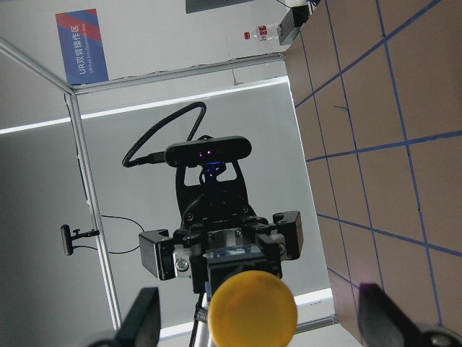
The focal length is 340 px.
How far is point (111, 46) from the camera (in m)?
2.52
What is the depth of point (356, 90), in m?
0.94
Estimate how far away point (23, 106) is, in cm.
241.4
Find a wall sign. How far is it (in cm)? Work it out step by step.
Pixel: (81, 45)
Opposite edges: (62, 51), (101, 44)
Span in pixels = sqrt((101 - 62)^2 + (51 - 44)^2) = 40 px
Physical span ≈ 29.7 cm
Depth = focal length * physical span / span in pixels = 340 * 29.7 / 40 = 252.4 cm
